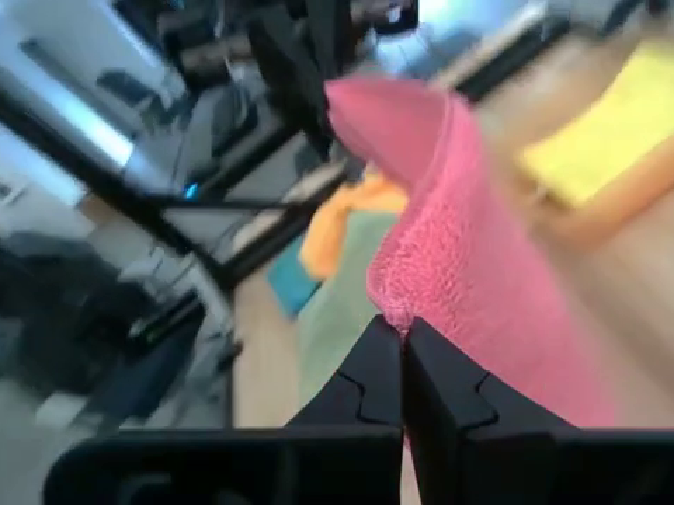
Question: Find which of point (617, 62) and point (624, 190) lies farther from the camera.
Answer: Point (617, 62)

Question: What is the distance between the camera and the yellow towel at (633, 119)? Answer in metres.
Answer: Around 0.48 m

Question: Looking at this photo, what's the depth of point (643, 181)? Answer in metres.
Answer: Around 0.43 m

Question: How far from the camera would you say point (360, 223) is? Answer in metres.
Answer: Around 0.62 m

